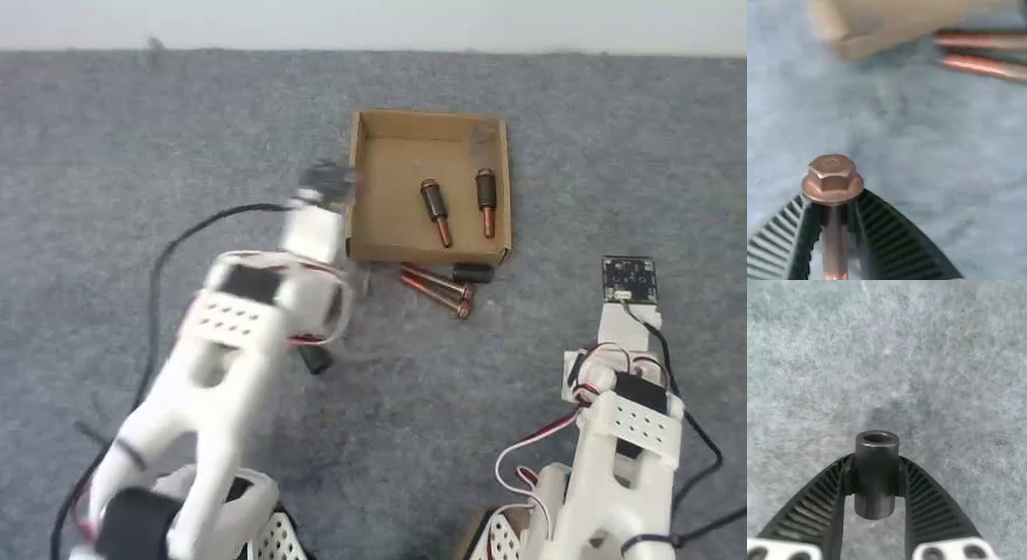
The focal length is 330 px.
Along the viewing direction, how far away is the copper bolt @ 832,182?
around 11.3 cm
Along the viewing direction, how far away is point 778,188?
around 17.9 cm
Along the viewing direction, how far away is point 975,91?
around 18.2 cm
